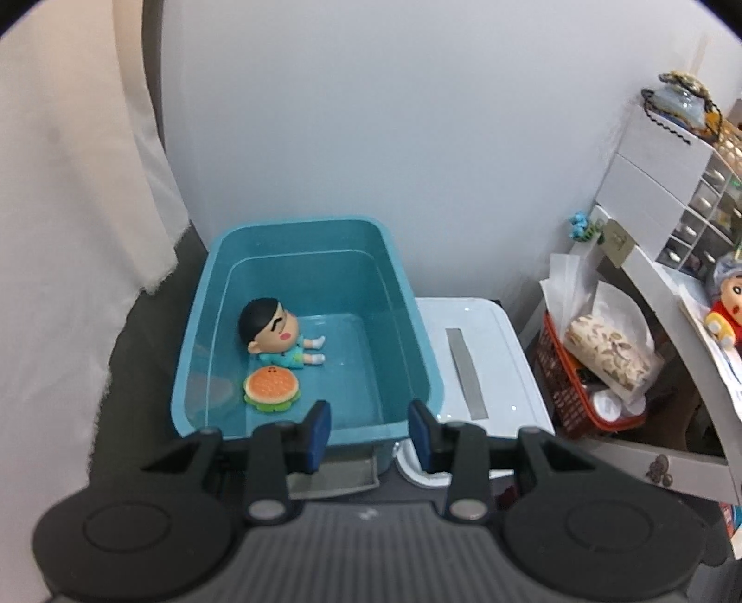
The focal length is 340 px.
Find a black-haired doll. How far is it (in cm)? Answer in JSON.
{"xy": [278, 336], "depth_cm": 36.4}
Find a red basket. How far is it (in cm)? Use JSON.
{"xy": [578, 393], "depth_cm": 37.9}
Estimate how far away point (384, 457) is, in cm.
27.1
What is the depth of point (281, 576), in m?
0.04
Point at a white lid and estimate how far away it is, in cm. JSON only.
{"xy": [478, 361], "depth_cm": 42.4}
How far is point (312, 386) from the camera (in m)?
0.40
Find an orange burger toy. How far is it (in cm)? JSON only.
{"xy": [270, 388], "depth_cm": 35.7}
